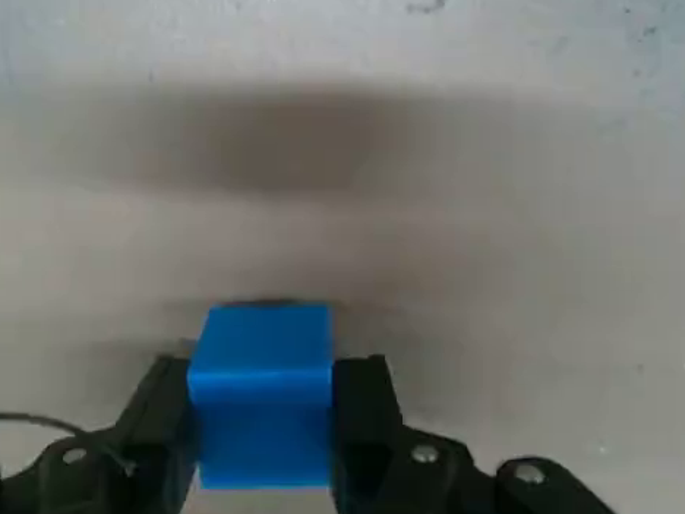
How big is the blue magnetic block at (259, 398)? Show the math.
Actual size ~ 4.7 cm
Endpoints: (259, 305), (259, 488)
Size in the image = 488 - 305 = 183 px
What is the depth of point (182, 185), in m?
0.164
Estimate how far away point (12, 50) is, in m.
0.154
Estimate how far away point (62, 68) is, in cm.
15.6
